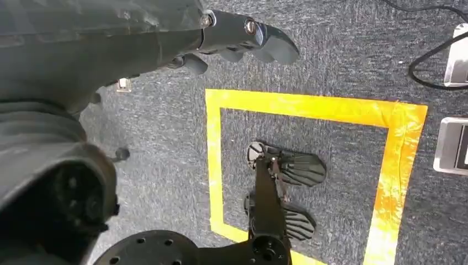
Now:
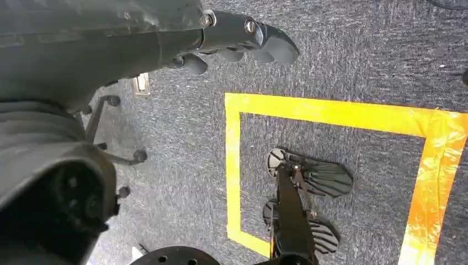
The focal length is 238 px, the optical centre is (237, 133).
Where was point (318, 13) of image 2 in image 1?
[291, 12]
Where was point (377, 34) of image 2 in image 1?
[345, 32]
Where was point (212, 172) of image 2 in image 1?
[195, 167]
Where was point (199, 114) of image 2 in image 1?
[181, 110]
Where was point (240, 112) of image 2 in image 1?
[221, 108]
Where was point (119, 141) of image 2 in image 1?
[101, 139]
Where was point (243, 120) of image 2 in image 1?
[223, 115]
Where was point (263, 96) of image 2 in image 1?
[242, 91]
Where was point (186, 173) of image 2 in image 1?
[169, 169]
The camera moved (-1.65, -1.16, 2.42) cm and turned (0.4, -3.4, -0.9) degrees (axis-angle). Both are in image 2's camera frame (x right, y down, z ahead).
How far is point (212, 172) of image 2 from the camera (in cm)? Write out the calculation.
Same point in image 1: (195, 167)
Lens distortion: small
With the camera's turn undone = (195, 167) rotated by (-0.4, 3.4, 0.9) degrees = (209, 168)
Shift in y = 168 - 172 = -4 px, too small to triangulate
Estimated depth: about 82.1 cm
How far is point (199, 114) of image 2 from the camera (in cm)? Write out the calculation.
Same point in image 1: (181, 110)
Lens distortion: small
With the camera's turn undone = (181, 110) rotated by (-0.4, 3.4, 0.9) degrees = (196, 111)
Shift in x = 196 - 199 = -3 px, too small to triangulate
Estimated depth: about 79.2 cm
